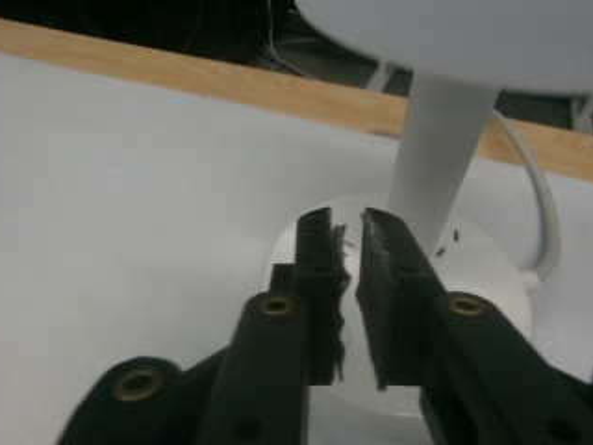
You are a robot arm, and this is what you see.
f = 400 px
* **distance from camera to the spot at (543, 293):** 20.6 centimeters
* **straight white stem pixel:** (436, 154)
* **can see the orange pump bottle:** No
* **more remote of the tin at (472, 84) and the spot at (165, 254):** Not found
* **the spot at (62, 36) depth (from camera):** 45.1 centimeters
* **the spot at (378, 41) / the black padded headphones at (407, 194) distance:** Not in this picture
